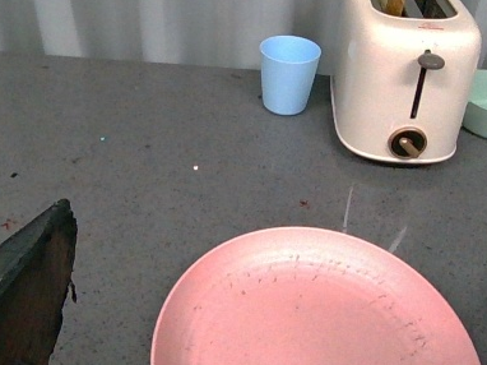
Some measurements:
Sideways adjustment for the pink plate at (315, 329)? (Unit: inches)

About 2.0 inches right.

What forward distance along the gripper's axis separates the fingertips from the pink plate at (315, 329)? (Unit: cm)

18.0 centimetres from the fingertips.

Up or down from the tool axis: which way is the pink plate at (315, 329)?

Move the gripper down.

